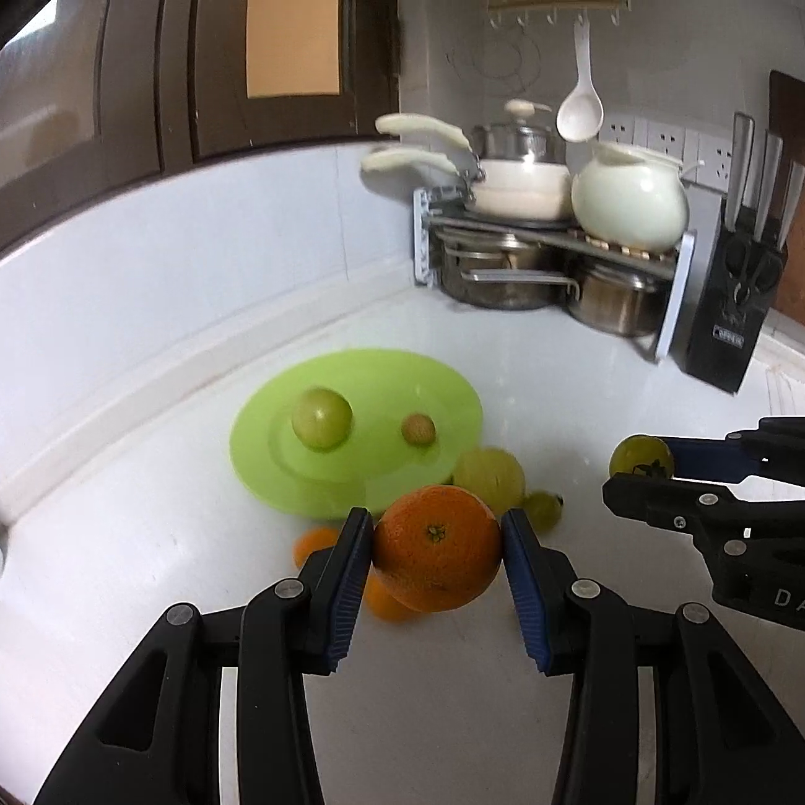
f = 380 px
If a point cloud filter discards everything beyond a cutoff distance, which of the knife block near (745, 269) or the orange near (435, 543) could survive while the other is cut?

the orange

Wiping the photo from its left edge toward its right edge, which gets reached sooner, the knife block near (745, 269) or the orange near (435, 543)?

the orange

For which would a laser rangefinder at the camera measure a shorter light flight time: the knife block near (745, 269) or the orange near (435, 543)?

the orange

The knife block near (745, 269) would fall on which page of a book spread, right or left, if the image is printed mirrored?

left

